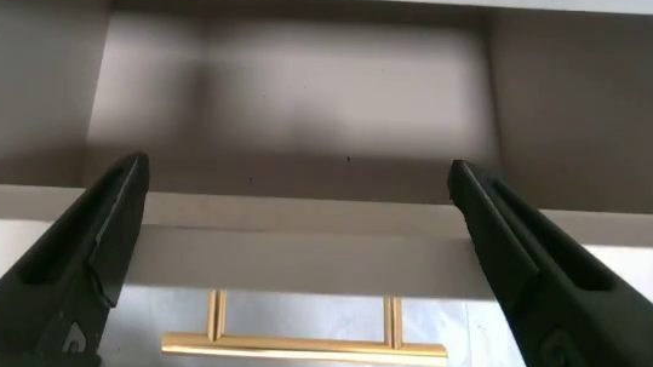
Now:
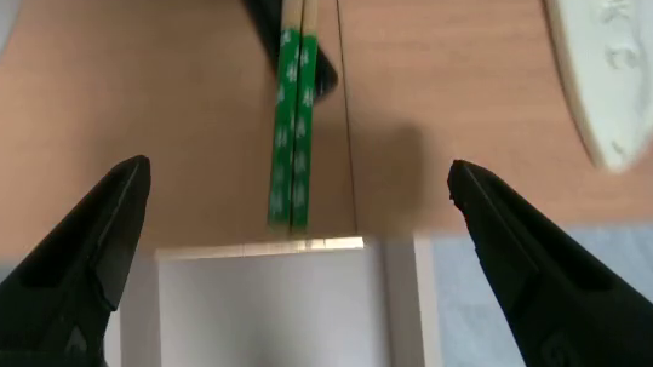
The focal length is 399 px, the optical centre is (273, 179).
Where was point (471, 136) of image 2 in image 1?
out of view
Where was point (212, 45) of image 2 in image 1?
out of view
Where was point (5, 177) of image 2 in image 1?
out of view
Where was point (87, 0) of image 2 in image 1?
out of view
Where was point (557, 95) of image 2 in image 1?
out of view
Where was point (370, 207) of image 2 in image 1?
out of view
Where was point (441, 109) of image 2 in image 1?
out of view
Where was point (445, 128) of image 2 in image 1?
out of view
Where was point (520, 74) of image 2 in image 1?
out of view
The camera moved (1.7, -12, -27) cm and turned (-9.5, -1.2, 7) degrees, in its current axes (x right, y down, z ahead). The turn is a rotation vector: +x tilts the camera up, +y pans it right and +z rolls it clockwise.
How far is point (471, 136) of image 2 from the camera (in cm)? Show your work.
Same point in image 1: out of view, so can't triangulate
Depth ≈ 16.3 cm
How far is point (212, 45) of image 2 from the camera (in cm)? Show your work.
Same point in image 1: out of view, so can't triangulate
Depth ≈ 17.2 cm
